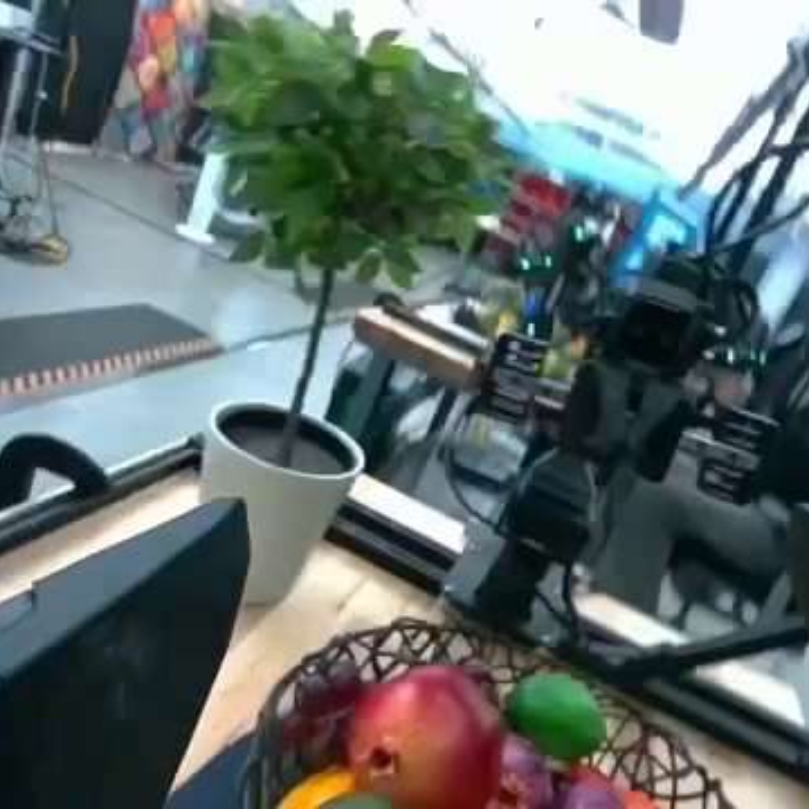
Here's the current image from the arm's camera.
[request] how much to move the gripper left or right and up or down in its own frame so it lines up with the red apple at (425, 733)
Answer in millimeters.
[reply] left by 31, then down by 217
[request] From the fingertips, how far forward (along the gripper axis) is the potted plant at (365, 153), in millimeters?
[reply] 394
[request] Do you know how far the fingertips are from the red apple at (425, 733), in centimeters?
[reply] 28.7
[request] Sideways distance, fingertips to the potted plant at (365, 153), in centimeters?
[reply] left by 7.7
